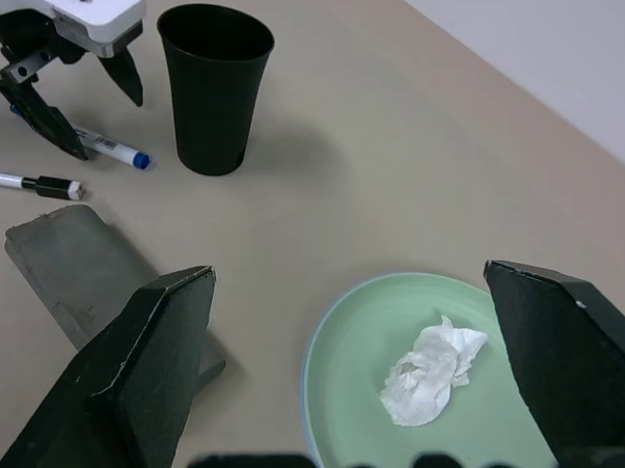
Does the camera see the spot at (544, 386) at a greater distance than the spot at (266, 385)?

No.

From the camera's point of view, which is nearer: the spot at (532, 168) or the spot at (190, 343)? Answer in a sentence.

Between the spot at (190, 343) and the spot at (532, 168), the nearer to the camera turns out to be the spot at (190, 343).

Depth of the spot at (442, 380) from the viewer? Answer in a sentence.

In camera coordinates, the spot at (442, 380) has a depth of 10.6 inches.

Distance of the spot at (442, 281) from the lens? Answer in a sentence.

The spot at (442, 281) lies at roughly 12.8 inches from the camera.

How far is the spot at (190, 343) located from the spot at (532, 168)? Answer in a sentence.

Measured in 3D, the distance from the spot at (190, 343) to the spot at (532, 168) is 19.8 inches.

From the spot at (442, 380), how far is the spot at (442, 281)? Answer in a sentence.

The spot at (442, 281) lies at a distance from the spot at (442, 380) of about 3.2 inches.

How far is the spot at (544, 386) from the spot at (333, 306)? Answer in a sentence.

A string stretched from the spot at (544, 386) to the spot at (333, 306) would measure 8.0 inches.

